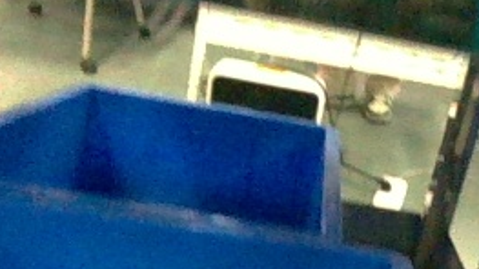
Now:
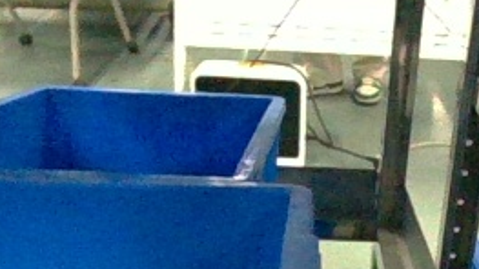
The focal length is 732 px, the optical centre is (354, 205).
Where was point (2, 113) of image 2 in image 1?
[47, 114]
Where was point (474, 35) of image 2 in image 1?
out of view
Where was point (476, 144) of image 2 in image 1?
out of view
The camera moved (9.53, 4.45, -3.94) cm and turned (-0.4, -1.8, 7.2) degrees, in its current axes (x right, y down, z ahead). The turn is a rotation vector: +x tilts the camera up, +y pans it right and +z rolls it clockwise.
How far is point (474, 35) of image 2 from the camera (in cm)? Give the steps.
In image 1: out of view, so can't triangulate
Depth ≈ 94.5 cm
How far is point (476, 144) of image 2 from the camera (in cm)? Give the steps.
In image 1: out of view, so can't triangulate
Depth ≈ 103.3 cm
